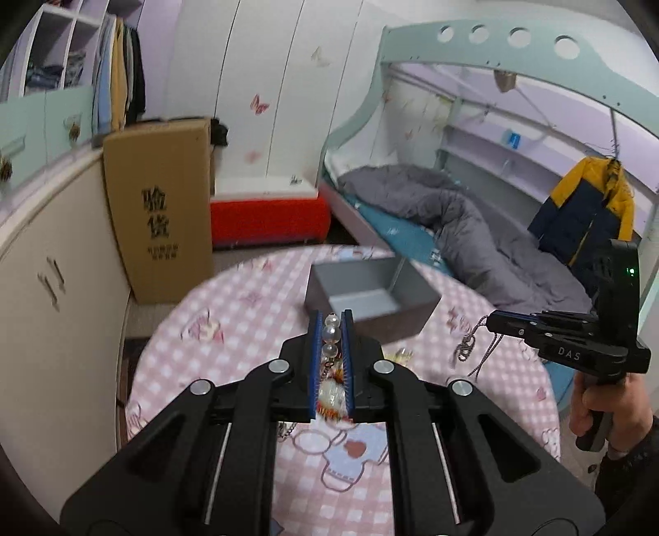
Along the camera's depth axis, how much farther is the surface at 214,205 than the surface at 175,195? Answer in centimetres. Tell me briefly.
About 43 cm further away.
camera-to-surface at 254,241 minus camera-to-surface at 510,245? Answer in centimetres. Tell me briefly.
The surface at 254,241 is farther by 42 cm.
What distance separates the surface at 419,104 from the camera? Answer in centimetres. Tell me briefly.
Roughly 176 cm from the viewpoint.
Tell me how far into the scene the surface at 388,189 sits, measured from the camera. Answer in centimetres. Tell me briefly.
148 cm or so.
